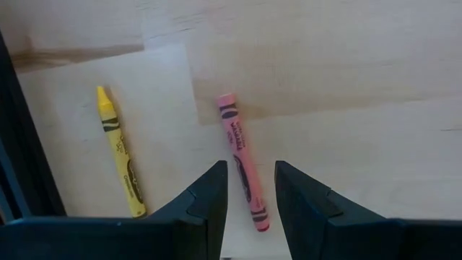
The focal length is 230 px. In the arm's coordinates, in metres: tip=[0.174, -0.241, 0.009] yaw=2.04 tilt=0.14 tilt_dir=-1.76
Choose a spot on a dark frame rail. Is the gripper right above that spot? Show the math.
Dark frame rail: at (17, 137)
Where the gripper would land: (255, 155)
Error right in the picture: about -0.148 m
Error up in the picture: about 0.007 m
Picture right, in the arm's axes = (cos(yaw), sin(yaw)) = (cos(2.04), sin(2.04)) = (-0.452, 0.892)
Picture up, in the arm's axes = (-sin(yaw), cos(yaw)) = (-0.892, -0.452)
Move = error right * picture right + error up * picture up = -0.148 * (-0.452, 0.892) + 0.007 * (-0.892, -0.452) = (0.061, -0.135) m
Target = tip + move = (0.174, -0.241) + (0.061, -0.135) = (0.235, -0.376) m
Distance to move = sqrt(0.061^2 + (-0.135)^2) = 0.148 m
Lined up (within 0.02 m)? 0.148 >= 0.02, so no
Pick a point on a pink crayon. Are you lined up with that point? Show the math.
Pink crayon: at (242, 170)
Where the gripper would land: (255, 155)
Error right in the picture: about -0.007 m
Error up in the picture: about -0.008 m
Picture right, in the arm's axes = (cos(yaw), sin(yaw)) = (cos(2.04), sin(2.04)) = (-0.452, 0.892)
Picture up, in the arm's axes = (-sin(yaw), cos(yaw)) = (-0.892, -0.452)
Move = error right * picture right + error up * picture up = -0.007 * (-0.452, 0.892) + (-0.008) * (-0.892, -0.452) = (0.010, -0.003) m
Target = tip + move = (0.174, -0.241) + (0.010, -0.003) = (0.184, -0.244) m
Distance to move = sqrt(0.010^2 + (-0.003)^2) = 0.010 m
Lined up (within 0.02 m)? 0.010 < 0.02, so yes
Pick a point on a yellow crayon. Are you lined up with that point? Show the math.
Yellow crayon: at (118, 151)
Where the gripper would land: (255, 155)
Error right in the picture: about -0.084 m
Error up in the picture: about -0.001 m
Picture right, in the arm's axes = (cos(yaw), sin(yaw)) = (cos(2.04), sin(2.04)) = (-0.452, 0.892)
Picture up, in the arm's axes = (-sin(yaw), cos(yaw)) = (-0.892, -0.452)
Move = error right * picture right + error up * picture up = -0.084 * (-0.452, 0.892) + (-0.001) * (-0.892, -0.452) = (0.039, -0.074) m
Target = tip + move = (0.174, -0.241) + (0.039, -0.074) = (0.213, -0.315) m
Distance to move = sqrt(0.039^2 + (-0.074)^2) = 0.084 m
Lined up (within 0.02 m)? 0.084 >= 0.02, so no
